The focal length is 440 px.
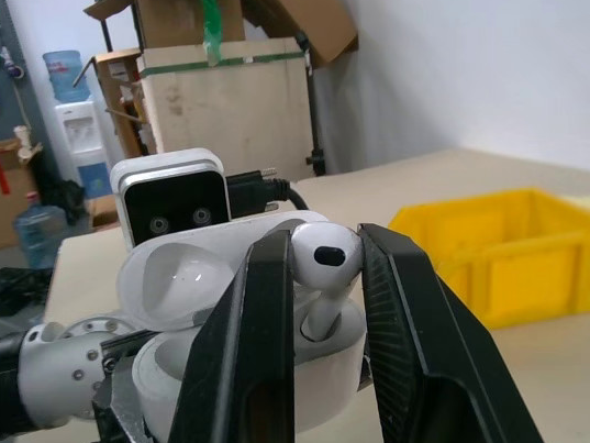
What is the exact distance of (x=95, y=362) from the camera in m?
0.235

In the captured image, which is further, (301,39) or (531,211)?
(301,39)

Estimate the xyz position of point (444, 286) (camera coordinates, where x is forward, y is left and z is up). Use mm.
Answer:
(71, -25, -11)

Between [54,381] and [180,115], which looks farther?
[180,115]

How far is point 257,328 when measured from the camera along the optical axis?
0.065m

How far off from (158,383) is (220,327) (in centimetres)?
5.7

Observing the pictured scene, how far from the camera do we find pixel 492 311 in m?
0.352

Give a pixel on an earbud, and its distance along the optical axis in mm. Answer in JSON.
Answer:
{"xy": [321, 259], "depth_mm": 92}

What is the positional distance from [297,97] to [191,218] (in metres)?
0.939

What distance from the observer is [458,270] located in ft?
1.091

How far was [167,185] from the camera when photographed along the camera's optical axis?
192 mm

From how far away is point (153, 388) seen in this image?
0.367 ft

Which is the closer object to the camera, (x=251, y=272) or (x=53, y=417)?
(x=251, y=272)

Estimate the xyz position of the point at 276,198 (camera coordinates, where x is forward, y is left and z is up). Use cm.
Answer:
(22.9, 1.0, 1.2)

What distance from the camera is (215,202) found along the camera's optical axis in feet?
0.667

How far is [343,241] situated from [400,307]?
0.095ft

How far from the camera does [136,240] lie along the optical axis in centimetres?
19.8
